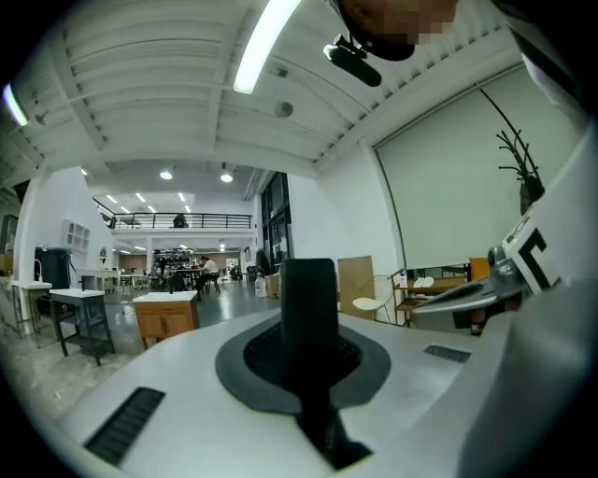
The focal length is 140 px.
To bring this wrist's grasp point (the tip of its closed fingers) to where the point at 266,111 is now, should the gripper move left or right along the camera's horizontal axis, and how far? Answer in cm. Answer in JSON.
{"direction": "left", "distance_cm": 40.3}

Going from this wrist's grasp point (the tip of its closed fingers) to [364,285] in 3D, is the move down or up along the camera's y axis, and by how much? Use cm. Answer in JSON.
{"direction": "down", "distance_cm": 59.1}

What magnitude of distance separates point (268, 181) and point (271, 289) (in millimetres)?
4971

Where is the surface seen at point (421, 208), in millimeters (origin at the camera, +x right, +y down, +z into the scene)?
(1458, -356, 1330)

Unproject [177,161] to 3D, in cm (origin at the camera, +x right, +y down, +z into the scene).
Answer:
(-465.7, -299.7, 410.0)

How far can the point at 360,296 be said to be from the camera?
1.845 metres

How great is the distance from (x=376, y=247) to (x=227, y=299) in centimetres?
328.9

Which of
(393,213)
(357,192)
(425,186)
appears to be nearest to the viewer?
(425,186)

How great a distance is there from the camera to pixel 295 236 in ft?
11.571

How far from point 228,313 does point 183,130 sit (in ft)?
9.374

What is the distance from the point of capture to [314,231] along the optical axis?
2.872m

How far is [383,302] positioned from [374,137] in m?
2.233

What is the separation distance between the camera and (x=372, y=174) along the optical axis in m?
1.708

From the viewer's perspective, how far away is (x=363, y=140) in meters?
1.742

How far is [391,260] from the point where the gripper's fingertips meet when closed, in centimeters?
180.4

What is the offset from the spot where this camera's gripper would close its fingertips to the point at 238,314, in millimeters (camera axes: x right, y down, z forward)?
(-952, 1155, 1897)

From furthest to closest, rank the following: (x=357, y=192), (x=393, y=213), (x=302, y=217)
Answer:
1. (x=302, y=217)
2. (x=357, y=192)
3. (x=393, y=213)

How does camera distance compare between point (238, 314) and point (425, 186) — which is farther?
point (238, 314)

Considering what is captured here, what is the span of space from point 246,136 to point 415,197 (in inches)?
96.81

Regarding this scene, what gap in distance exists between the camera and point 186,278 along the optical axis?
3592 millimetres

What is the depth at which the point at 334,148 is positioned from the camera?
2.139 metres

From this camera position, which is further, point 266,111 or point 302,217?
point 302,217

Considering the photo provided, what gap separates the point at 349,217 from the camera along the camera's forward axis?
6.835 feet

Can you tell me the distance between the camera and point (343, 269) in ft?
7.054

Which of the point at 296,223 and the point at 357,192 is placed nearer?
the point at 357,192

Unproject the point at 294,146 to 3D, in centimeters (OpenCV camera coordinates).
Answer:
(-5.2, -156.4, 212.7)

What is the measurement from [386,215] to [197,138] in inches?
110.67
